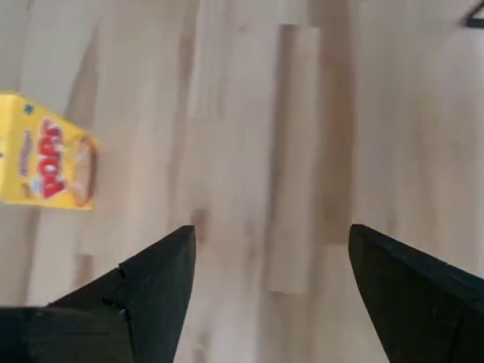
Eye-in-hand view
Operator: find the forward offset of the yellow box at (x=20, y=157) from the fingertips along the gripper's axis
In m, please.
Robot: 0.114
Operator: Left/right offset of the yellow box at (x=20, y=157) with respect to the end effector, in m?
Robot: left: 0.162
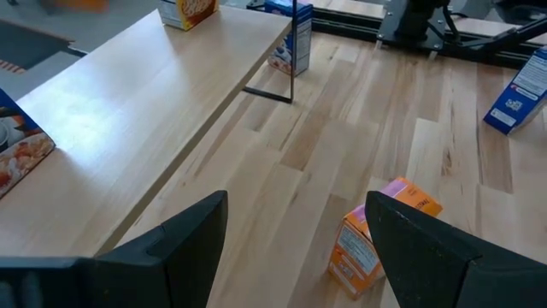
Operator: find the forward offset of the yellow cereal box at (x=194, y=13) from the fingertips along the gripper's axis
In m, please.
Robot: 0.295
Operator: Left/right offset of the yellow cereal box at (x=194, y=13) with respect to the end effector, in m?
Robot: left: 0.114
